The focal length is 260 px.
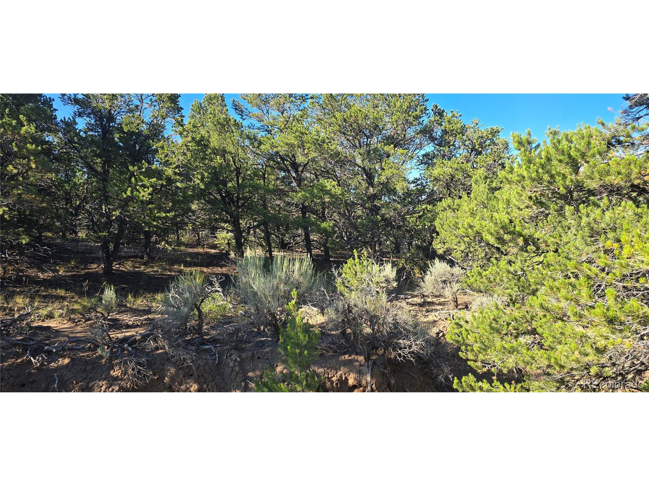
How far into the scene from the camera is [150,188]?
6344 mm

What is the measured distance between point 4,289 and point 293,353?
265 inches

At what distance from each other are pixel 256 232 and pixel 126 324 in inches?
291

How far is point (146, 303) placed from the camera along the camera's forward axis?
5879mm

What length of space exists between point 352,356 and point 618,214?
345 cm

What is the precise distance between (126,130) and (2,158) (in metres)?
3.76

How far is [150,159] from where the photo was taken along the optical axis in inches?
328

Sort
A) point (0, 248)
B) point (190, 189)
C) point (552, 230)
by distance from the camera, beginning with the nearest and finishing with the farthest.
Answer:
point (552, 230), point (0, 248), point (190, 189)

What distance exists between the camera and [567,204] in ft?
10.6

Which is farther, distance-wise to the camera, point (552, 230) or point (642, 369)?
point (552, 230)

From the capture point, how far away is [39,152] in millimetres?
5051

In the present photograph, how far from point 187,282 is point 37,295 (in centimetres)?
376

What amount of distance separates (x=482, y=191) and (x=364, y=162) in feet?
13.4

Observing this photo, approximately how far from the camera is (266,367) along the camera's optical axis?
12.4 feet

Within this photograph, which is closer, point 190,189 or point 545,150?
point 545,150

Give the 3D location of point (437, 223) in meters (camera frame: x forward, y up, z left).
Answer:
(7.60, 0.57, -3.31)

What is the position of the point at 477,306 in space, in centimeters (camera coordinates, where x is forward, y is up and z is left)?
(554, -135, -325)

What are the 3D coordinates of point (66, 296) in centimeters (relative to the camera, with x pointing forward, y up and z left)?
(577, -118, 572)

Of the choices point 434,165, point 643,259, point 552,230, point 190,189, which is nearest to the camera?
point 643,259

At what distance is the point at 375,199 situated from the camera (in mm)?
9875

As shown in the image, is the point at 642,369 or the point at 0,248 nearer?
the point at 642,369

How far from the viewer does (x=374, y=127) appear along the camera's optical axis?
8.99 m

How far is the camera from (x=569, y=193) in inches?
125
